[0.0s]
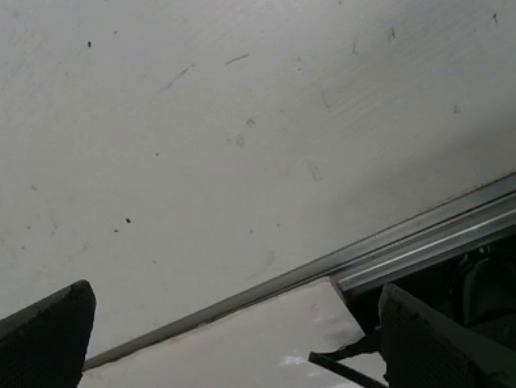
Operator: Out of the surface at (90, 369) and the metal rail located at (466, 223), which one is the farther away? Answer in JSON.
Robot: {"result": "surface at (90, 369)"}
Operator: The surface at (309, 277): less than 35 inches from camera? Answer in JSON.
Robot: {"result": true}
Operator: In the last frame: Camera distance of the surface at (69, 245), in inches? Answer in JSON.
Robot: {"result_in": 16.8}
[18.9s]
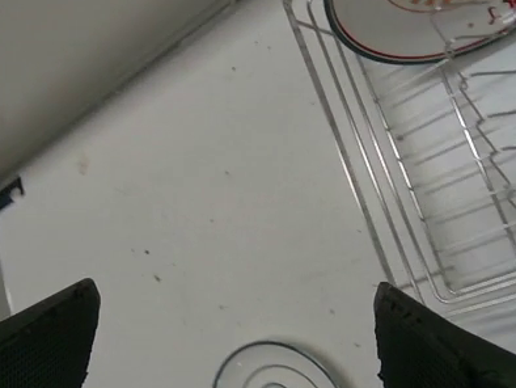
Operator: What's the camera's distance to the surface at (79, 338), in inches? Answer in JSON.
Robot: {"result_in": 5.2}
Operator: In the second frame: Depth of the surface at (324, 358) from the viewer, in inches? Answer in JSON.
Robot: {"result_in": 21.1}
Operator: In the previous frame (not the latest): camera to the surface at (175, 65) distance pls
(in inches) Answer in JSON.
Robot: {"result_in": 13.1}
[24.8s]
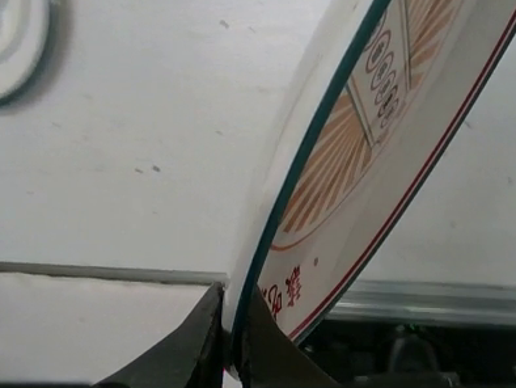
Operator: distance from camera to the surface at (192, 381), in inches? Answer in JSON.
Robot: {"result_in": 3.1}
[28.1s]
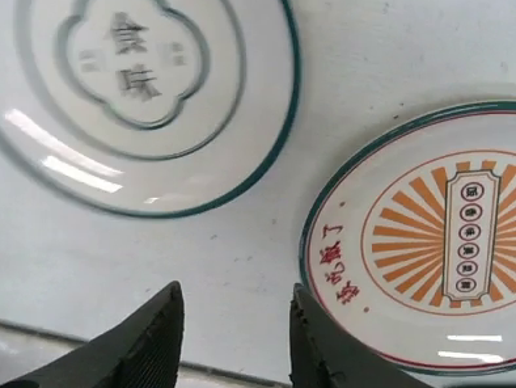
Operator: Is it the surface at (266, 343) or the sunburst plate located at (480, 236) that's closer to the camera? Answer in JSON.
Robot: {"result": "sunburst plate located at (480, 236)"}
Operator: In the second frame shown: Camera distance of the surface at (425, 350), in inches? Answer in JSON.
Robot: {"result_in": 4.0}
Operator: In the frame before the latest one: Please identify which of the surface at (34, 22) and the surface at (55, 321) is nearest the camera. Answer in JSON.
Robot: {"result": "surface at (34, 22)"}
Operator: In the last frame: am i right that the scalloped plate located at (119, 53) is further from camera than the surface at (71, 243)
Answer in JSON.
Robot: {"result": false}
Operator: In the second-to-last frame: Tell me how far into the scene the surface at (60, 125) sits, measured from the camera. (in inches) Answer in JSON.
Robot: {"result_in": 18.0}
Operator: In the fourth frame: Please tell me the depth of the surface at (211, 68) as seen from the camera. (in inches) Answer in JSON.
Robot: {"result_in": 10.9}
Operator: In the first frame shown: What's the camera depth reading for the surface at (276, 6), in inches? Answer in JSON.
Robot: {"result_in": 11.8}
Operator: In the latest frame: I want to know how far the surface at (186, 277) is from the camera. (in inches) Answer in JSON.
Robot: {"result_in": 14.1}
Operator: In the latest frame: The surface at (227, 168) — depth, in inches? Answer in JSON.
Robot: {"result_in": 12.1}
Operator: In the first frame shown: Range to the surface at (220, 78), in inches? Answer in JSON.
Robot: {"result_in": 12.9}
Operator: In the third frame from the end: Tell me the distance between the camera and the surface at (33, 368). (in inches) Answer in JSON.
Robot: {"result_in": 4.1}
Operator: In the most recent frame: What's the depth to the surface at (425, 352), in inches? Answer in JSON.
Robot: {"result_in": 14.6}
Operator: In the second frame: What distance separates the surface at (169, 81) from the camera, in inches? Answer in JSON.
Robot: {"result_in": 26.3}
